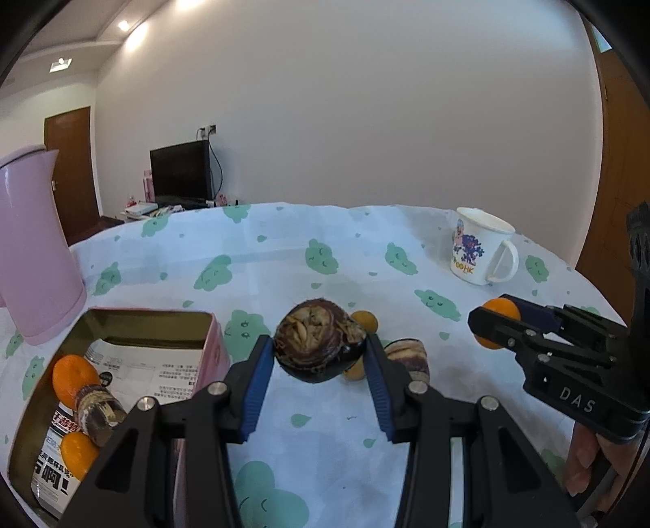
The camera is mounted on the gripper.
the pink tin near <121, 320> camera depth: 0.170 m
nearer the camera, the point at <423, 161> or the point at <378, 286>: The point at <378, 286>
the tablecloth near <284, 252> z-depth: 0.340 m
the point at <509, 136> z distance from camera: 0.796 m
